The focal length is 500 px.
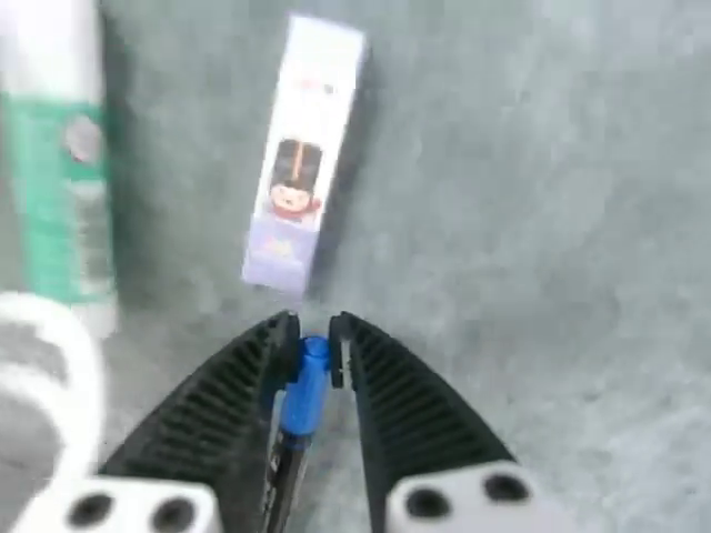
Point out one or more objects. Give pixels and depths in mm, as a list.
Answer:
- box (306, 154): 112 mm
- pen (297, 390): 133 mm

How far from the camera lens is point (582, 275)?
13.5 centimetres

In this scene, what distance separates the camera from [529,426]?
15.4 cm

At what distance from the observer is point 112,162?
13.1cm

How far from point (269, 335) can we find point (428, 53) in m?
0.076

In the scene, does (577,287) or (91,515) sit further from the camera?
(577,287)

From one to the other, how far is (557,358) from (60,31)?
0.147m

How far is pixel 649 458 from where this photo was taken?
156mm

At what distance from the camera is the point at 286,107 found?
10.8cm

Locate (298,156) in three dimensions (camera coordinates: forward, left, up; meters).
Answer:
(0.112, 0.011, 0.023)

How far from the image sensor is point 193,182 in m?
0.132

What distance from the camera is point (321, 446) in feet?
0.530

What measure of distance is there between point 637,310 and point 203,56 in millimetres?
130

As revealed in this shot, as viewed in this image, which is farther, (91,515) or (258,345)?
(258,345)

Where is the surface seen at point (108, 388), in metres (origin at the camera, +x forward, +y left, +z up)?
(0.158, 0.075, -0.040)

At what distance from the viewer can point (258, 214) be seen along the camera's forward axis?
0.119m

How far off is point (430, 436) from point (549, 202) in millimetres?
70

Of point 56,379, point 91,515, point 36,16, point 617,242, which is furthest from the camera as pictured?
point 56,379
